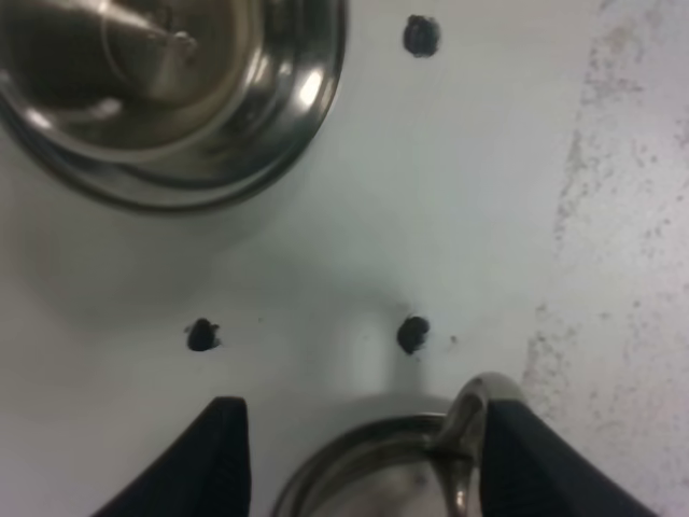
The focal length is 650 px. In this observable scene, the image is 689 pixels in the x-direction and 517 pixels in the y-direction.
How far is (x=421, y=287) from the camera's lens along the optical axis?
19.9 centimetres

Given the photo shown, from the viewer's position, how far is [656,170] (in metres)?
0.189

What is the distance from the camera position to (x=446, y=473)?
0.205m

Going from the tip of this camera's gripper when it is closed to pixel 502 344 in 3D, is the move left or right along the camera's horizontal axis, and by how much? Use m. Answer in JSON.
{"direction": "right", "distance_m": 0.044}

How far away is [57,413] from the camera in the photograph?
0.211 metres

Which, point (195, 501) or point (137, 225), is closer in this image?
point (195, 501)

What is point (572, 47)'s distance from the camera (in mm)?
180

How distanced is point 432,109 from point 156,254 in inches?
3.61

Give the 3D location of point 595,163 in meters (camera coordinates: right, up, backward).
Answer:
(0.071, 0.028, -0.188)

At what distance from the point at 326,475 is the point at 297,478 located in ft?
0.035

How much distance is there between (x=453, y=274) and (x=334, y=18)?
0.264ft

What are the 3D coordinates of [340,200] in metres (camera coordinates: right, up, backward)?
(-0.003, 0.018, -0.192)

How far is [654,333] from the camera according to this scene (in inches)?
7.94

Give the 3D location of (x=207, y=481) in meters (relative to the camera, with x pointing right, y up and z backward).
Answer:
(-0.020, -0.031, -0.092)

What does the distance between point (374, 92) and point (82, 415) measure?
136 millimetres

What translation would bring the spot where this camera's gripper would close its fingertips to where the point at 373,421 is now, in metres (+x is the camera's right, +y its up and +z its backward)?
(0.004, -0.021, -0.086)

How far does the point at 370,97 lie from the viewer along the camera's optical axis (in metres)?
0.184

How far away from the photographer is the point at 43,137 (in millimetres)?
187

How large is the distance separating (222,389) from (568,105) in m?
0.134

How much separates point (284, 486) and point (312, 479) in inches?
0.44

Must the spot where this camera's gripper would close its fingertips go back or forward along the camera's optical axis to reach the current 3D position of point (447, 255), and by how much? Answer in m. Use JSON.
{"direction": "forward", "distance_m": 0.072}

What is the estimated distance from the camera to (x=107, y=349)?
0.205 meters

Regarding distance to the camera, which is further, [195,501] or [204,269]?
[204,269]

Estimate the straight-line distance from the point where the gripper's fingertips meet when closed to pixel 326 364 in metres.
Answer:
0.083
